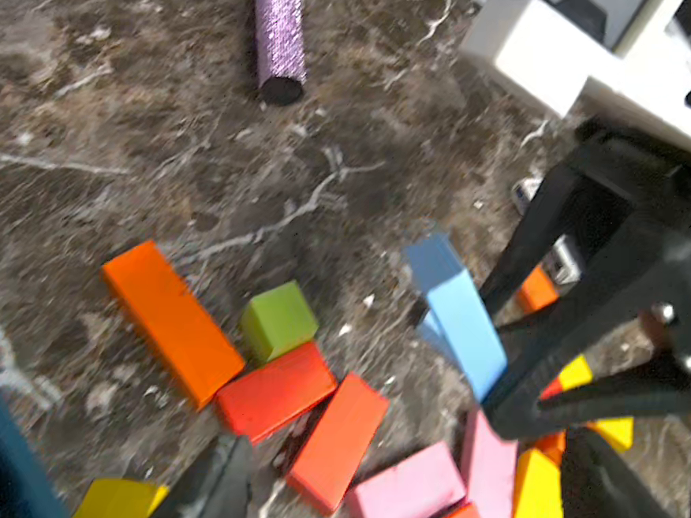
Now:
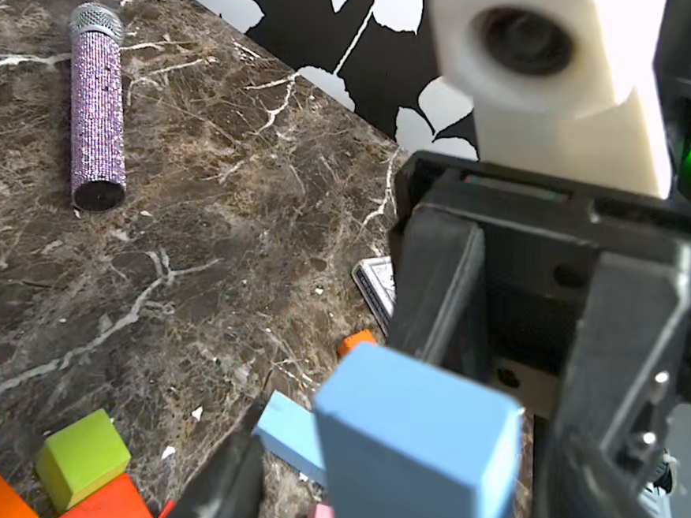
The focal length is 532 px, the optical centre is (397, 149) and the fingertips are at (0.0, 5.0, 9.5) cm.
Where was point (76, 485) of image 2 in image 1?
[275, 344]
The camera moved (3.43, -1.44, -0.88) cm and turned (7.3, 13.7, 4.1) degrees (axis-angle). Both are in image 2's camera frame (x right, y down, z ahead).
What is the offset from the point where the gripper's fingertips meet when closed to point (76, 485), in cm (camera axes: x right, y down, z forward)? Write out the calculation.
In image 1: (275, 344)
Lens distortion: small
Corrected for the turn = (275, 344) rotated by (-7.3, -13.7, -4.1) degrees = (137, 462)
Disparity in x = 137 − 76 = 61 px
Pixels from centre = 137 − 397 = -260 px
Depth = (focal length × move right − pixels from centre × move ahead) ÷ disparity = (532 × 3.43 − (-260) × (-0.88)) ÷ 61 = (1824.76 − 228.8) ÷ 61 = 1595.96 ÷ 61 = 26.2 cm
Right of the camera ≈ -15.8 cm
Down from the camera ≈ 15.6 cm
Offset = (right, down, depth) − fingertips = (-15.8, 15.6, 26.2) − (0.0, 5.0, 9.5) = (-15.8, 10.6, 16.7) cm
Between the fingers? no
